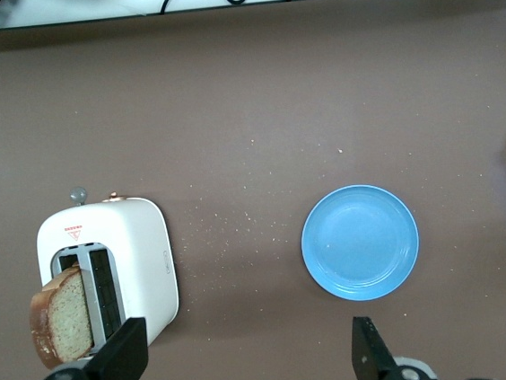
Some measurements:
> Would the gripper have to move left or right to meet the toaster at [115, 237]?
Confirmed: left.
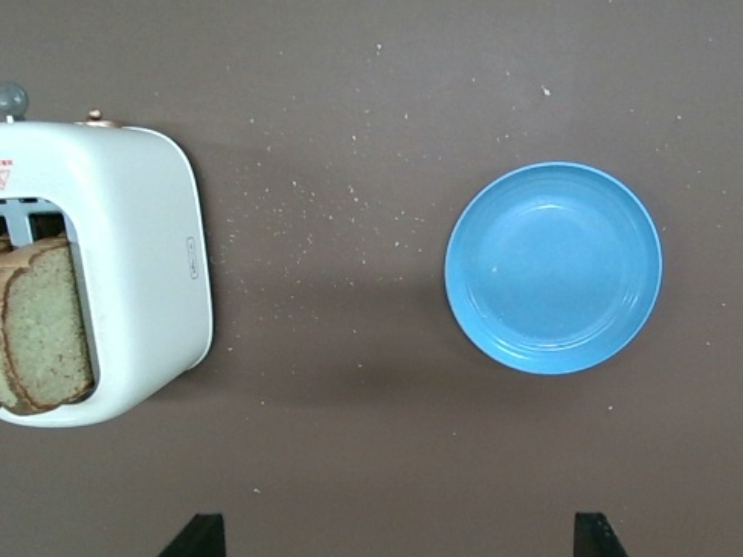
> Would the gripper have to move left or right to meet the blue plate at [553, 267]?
Confirmed: right.
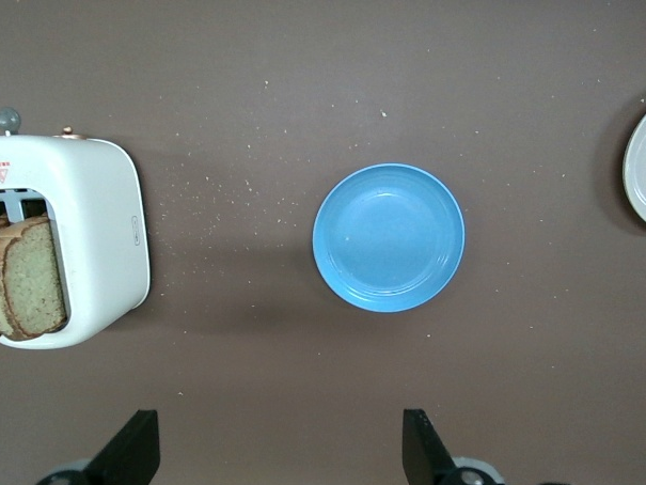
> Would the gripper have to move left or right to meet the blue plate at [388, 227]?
Confirmed: right.
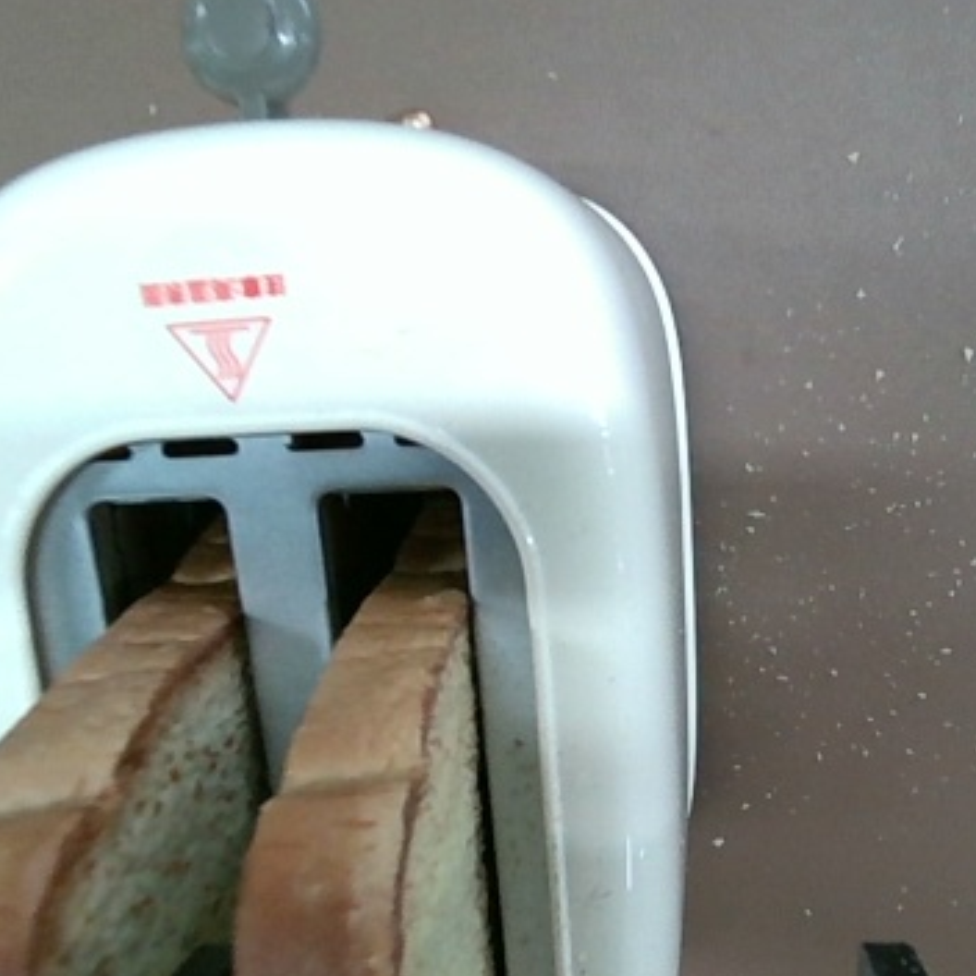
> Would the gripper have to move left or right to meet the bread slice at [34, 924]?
Confirmed: left.
